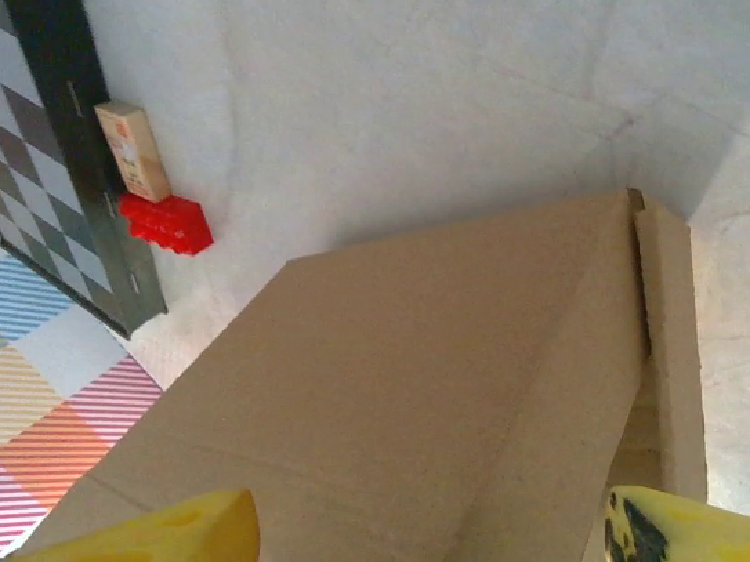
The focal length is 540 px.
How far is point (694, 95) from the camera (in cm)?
16.4
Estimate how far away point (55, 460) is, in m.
0.618
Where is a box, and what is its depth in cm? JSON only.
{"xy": [125, 126], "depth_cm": 32.4}
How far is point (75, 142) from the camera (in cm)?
33.3
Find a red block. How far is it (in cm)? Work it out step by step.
Location: (170, 223)
Edges: (121, 206), (211, 236)
Apparent size = √((211 − 121)² + (236 − 206)²) = 95 px
True size ≈ 6.7 cm
Distance = focal length × true size / apparent size = 540 × 6.7 / 95 = 38.1 cm
